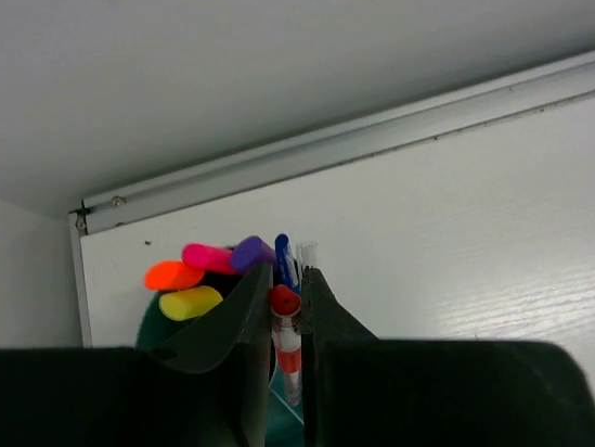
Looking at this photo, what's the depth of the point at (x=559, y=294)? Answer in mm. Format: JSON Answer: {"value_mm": 351}
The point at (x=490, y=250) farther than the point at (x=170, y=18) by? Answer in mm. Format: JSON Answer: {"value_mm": 84}
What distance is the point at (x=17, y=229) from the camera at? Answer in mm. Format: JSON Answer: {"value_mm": 473}
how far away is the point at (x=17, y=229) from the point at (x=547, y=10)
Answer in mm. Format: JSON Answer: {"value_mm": 575}
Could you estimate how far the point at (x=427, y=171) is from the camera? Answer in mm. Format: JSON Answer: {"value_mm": 392}
